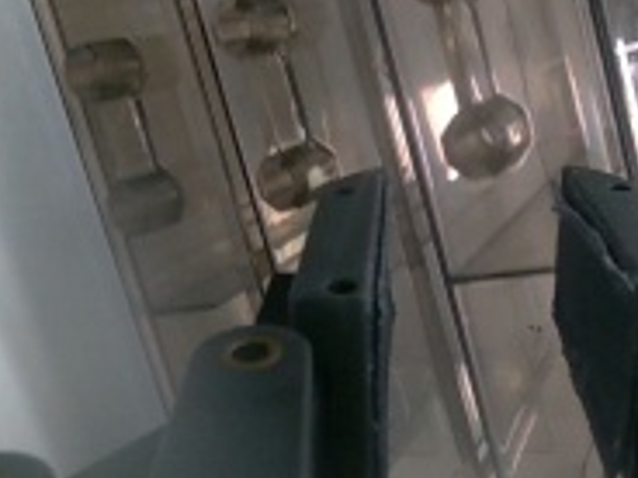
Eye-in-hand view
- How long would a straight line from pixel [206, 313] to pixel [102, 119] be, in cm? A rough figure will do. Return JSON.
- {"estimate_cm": 4}
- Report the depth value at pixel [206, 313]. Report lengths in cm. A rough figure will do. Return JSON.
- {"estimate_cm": 15}
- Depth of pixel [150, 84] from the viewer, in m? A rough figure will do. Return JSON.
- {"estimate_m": 0.14}
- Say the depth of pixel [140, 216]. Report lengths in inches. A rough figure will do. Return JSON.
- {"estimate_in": 6}
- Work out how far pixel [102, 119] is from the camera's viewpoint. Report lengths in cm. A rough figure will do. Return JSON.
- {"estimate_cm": 14}
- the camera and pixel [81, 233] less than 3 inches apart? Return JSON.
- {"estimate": false}
